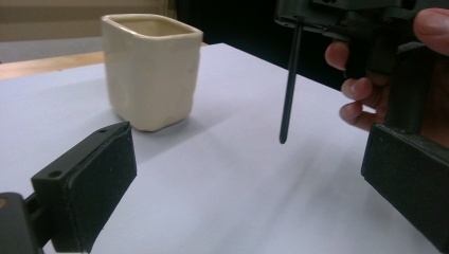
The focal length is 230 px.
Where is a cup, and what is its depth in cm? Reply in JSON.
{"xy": [150, 68], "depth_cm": 21.0}
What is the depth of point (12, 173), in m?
0.19
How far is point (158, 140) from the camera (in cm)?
25.4
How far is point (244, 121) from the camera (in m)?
0.32
